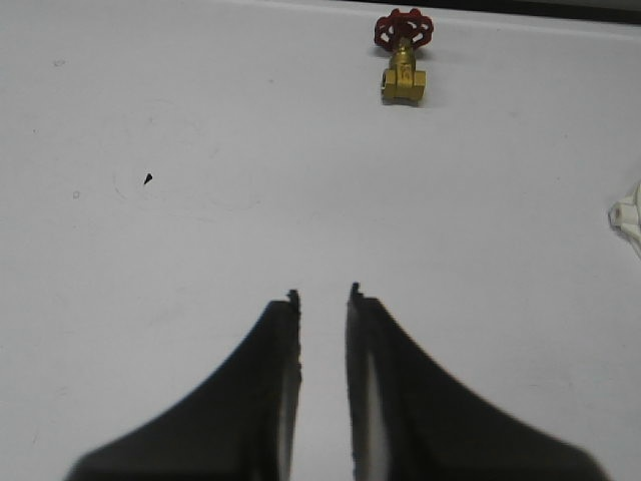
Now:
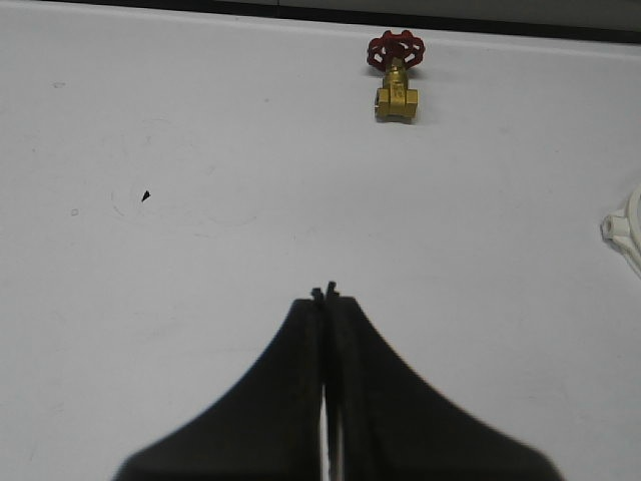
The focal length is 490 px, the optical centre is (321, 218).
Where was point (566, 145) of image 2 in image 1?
[576, 130]
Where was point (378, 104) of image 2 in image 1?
[384, 86]
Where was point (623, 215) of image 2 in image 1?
[632, 203]
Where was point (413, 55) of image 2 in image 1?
[421, 35]
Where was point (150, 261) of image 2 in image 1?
[153, 245]
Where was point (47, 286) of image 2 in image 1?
[50, 269]
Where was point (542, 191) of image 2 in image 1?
[550, 177]
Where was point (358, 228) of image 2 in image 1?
[362, 214]
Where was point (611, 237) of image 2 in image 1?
[619, 225]
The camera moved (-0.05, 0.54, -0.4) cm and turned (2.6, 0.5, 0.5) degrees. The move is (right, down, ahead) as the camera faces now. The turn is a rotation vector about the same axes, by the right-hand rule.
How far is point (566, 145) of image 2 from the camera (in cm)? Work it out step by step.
Match in image 1: (576, 130)
Lens distortion: small
With the camera's turn undone = (576, 130) rotated by (-2.6, -0.5, -0.5) degrees = (568, 151)
Disparity in y = 151 − 145 = 6 px, too small to triangulate
Depth ≈ 43.4 cm
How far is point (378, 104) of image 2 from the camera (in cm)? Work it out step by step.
Match in image 1: (384, 86)
Lens distortion: small
With the camera's turn undone = (384, 86) rotated by (-2.6, -0.5, -0.5) degrees = (378, 109)
Disparity in y = 109 − 104 = 5 px, too small to triangulate
Depth ≈ 42.8 cm
